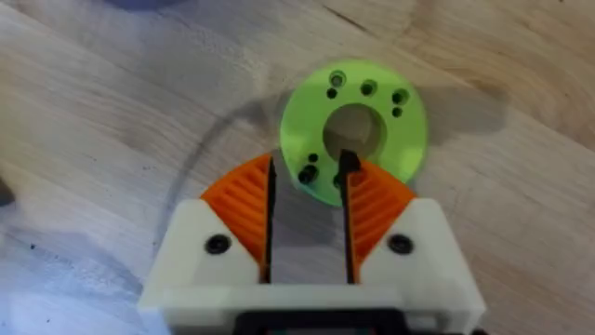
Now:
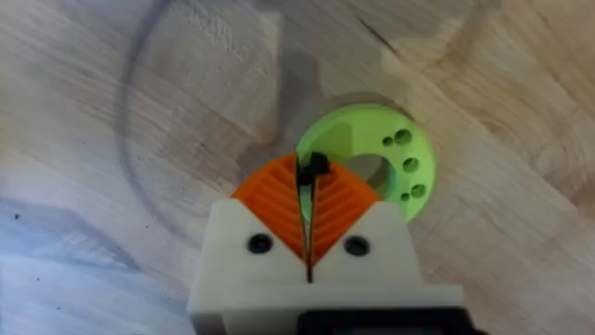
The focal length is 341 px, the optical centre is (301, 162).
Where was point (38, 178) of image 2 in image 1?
[53, 200]
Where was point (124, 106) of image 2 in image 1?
[129, 118]
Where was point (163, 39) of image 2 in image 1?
[160, 54]
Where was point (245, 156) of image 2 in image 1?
[242, 150]
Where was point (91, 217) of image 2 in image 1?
[99, 236]
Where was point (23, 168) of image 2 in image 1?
[40, 192]
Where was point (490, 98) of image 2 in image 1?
[468, 56]
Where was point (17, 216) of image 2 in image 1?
[32, 246]
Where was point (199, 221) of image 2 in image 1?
hidden
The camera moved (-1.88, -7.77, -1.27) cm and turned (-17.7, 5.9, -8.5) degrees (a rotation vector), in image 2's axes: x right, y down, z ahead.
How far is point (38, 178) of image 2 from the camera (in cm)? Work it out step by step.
Same point in image 1: (53, 200)
Lens distortion: small
With the camera's turn undone = (53, 200) rotated by (17.7, -5.9, 8.5) degrees = (-10, 47)
Disparity in y = 47 - 178 = -131 px
Pixels from centre = 47 - 162 = -115 px
Depth = (focal length * move down - pixels from centre * move ahead) / disparity = (341 * (-7.77) - (-115) * (-1.27)) / (-131) = (-2649.57 - 146.05) / (-131) = -2795.62 / (-131) = 21.3 cm
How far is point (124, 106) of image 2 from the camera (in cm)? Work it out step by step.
Same point in image 1: (129, 118)
Lens distortion: small
With the camera's turn undone = (129, 118) rotated by (17.7, -5.9, 8.5) degrees = (78, -38)
Disparity in y = -38 - 106 = -144 px
Pixels from centre = -38 - 162 = -200 px
Depth = (focal length * move down - pixels from centre * move ahead) / disparity = (341 * (-7.77) - (-200) * (-1.27)) / (-144) = (-2649.57 - 254) / (-144) = -2903.57 / (-144) = 20.2 cm
